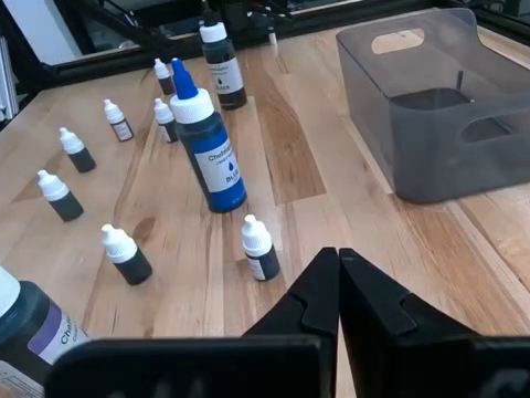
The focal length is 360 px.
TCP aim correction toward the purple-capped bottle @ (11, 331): Left by 127 millimeters / down by 42 millimeters.
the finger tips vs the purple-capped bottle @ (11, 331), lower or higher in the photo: Higher.
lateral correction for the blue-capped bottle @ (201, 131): Left by 83 millimeters.
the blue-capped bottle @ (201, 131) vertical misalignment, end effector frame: Up by 14 millimeters.
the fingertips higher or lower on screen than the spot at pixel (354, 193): Lower.
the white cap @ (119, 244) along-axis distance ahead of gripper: 108 millimeters.
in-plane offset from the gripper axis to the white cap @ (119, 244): Left by 131 millimeters / down by 51 millimeters.
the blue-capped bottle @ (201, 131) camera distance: 247 millimeters.
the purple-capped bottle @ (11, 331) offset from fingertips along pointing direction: 17 millimeters.
